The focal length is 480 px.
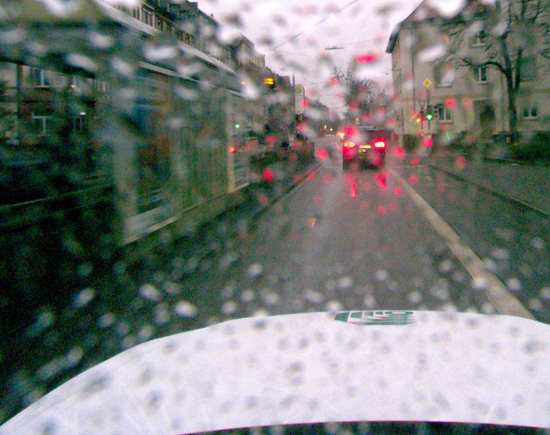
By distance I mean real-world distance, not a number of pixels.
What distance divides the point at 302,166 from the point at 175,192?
1365 centimetres

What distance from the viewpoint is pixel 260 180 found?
39.4 ft

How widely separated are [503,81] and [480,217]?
103ft

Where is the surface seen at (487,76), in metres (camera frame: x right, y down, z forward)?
(16.67, -10.74, 34.70)

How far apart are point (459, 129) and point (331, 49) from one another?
42.2ft

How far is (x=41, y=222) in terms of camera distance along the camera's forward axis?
4.00 meters

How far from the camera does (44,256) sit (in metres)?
4.12

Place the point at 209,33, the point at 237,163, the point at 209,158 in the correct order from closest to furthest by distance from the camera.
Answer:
1. the point at 209,158
2. the point at 237,163
3. the point at 209,33

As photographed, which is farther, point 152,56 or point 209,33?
point 209,33

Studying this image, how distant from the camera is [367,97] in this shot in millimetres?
65722

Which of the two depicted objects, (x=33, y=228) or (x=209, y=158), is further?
(x=209, y=158)

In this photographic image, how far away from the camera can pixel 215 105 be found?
8.28 metres

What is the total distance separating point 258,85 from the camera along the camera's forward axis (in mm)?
14187

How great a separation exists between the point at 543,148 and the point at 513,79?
833 inches

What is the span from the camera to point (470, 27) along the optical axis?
102 ft

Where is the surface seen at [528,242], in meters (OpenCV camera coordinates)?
(3.31, 0.36, 5.98)

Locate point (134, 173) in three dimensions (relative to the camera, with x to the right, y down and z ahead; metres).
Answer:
(-1.40, -0.47, 5.31)

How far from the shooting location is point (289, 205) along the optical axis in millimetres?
10219

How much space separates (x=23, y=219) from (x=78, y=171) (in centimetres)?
135

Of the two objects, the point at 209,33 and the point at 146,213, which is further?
the point at 209,33

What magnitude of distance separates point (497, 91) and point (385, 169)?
838 inches

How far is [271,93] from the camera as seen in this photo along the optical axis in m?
14.3

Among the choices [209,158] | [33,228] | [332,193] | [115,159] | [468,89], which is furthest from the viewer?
[468,89]
